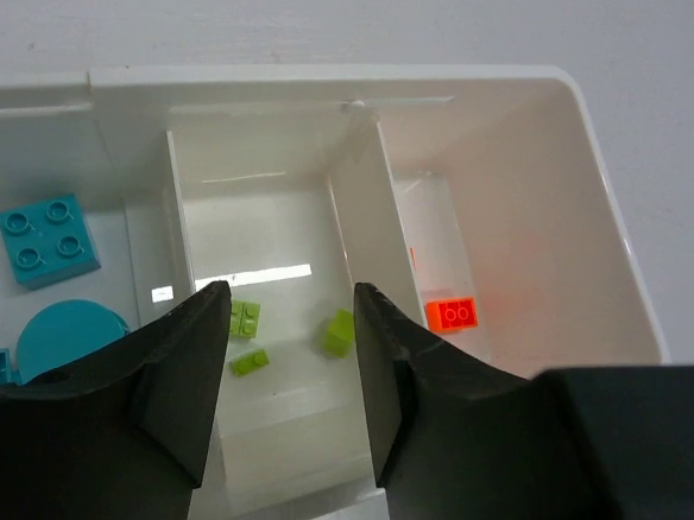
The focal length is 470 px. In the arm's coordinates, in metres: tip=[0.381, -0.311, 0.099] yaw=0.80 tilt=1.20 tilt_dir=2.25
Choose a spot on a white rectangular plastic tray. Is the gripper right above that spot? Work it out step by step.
White rectangular plastic tray: pixel (326, 75)
Going straight down, the gripper lands at: (259, 320)
Gap right in the image ≈ 0.008 m
Gap up in the image ≈ 0.078 m
Image right, in the arm's axes = (cos(yaw), sin(yaw)) = (cos(0.80), sin(0.80)) = (0.697, 0.717)
Image up, in the arm's axes = (-sin(yaw), cos(yaw)) = (-0.717, 0.697)
Move = gap right · image right + gap up · image up = 0.008 · (0.697, 0.717) + 0.078 · (-0.717, 0.697) = (-0.050, 0.060) m
Goal = tip + move = (0.381, -0.311) + (-0.050, 0.060) = (0.331, -0.251) m
Length of the move = √((-0.050)² + 0.060²) = 0.078 m
Lined up (within 0.02 m)? 0.078 ≥ 0.02, so no
